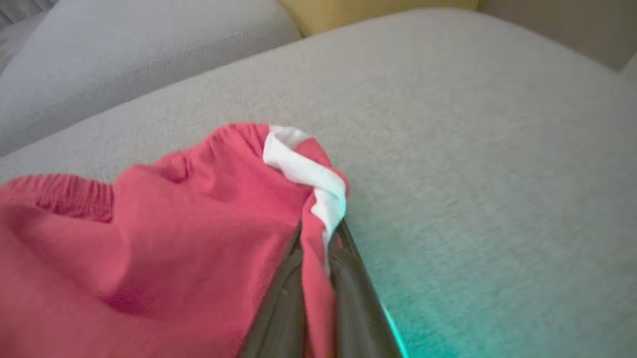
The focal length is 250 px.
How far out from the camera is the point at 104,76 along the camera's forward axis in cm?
34.9

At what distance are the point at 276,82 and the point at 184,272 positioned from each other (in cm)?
17.6

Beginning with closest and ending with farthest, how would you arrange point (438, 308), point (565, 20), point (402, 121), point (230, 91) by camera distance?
point (438, 308) → point (402, 121) → point (230, 91) → point (565, 20)

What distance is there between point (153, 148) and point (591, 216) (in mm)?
270

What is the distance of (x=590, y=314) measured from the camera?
9.5cm

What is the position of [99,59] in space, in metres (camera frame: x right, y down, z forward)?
(-0.335, -0.213, 0.358)

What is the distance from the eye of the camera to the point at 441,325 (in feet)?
0.319

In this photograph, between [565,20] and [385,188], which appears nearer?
[385,188]

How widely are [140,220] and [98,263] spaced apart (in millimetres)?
26

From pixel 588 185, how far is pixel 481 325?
0.105 metres

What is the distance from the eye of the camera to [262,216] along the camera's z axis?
0.368ft

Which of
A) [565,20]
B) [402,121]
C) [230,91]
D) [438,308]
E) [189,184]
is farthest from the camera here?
[565,20]

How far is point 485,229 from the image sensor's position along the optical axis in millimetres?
117

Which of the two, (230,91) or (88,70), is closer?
(230,91)

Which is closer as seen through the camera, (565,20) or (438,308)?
(438,308)

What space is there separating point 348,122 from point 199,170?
10.2cm

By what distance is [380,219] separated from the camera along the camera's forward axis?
4.91 inches

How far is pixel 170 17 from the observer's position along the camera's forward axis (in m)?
0.405

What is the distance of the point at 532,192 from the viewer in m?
0.127

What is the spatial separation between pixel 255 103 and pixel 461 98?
0.517 feet

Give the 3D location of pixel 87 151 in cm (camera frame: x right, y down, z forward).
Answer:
(-18.5, -3.8, 18.9)

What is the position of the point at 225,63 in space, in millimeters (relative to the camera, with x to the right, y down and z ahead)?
(-151, -219, 392)

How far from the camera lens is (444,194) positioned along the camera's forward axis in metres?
0.130
